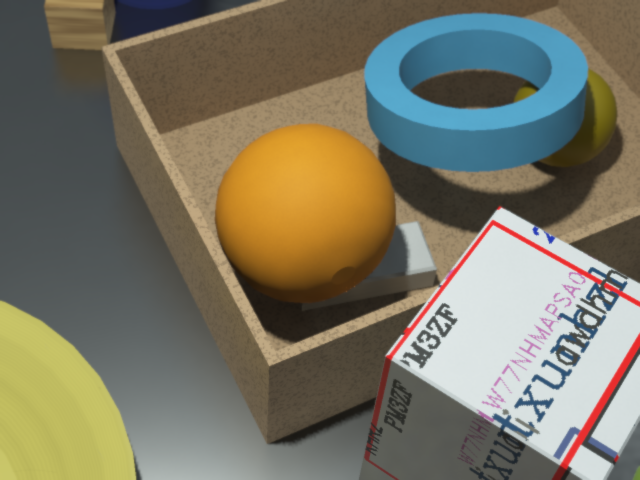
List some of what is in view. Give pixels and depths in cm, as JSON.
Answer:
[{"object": "block", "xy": [80, 23], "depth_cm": 60.9}]

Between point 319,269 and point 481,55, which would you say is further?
point 481,55

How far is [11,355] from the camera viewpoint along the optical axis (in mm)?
484

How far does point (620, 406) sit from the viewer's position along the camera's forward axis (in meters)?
0.283

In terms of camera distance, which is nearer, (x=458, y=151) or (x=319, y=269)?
(x=319, y=269)

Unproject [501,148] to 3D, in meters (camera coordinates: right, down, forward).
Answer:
(0.085, -0.043, 0.487)

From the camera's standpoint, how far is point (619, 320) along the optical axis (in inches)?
11.78

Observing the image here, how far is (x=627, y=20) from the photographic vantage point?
1.996 ft

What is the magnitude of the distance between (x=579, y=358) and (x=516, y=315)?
21 mm

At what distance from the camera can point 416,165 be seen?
0.583m

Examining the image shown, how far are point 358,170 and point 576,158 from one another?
0.531ft

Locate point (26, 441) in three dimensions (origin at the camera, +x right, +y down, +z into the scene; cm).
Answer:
(-13.2, 9.1, 46.9)

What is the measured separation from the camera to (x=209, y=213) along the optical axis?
0.556 meters

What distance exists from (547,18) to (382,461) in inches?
15.98

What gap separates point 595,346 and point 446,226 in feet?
0.881

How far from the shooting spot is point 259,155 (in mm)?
457

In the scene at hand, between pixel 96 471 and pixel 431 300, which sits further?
pixel 96 471

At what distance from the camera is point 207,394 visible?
496mm
